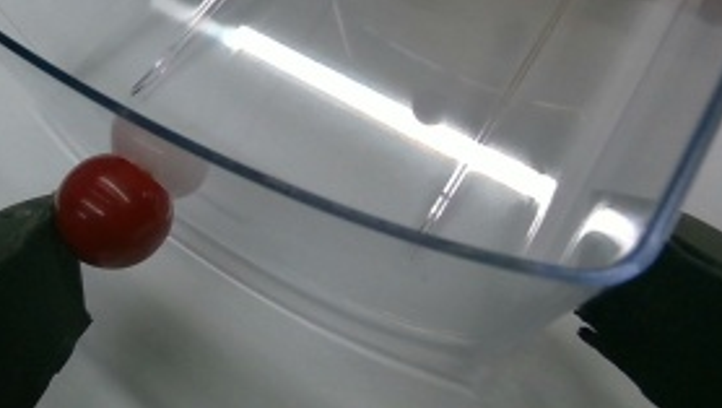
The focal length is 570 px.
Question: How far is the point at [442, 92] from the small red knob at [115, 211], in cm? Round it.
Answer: Approximately 9 cm

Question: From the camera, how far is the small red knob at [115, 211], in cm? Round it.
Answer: Approximately 7 cm

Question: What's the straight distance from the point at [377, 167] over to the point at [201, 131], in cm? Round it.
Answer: Approximately 4 cm

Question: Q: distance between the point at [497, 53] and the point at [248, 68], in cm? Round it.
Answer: Approximately 6 cm

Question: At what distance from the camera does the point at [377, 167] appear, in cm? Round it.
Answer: Approximately 13 cm

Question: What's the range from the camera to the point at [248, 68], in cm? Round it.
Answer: Approximately 14 cm

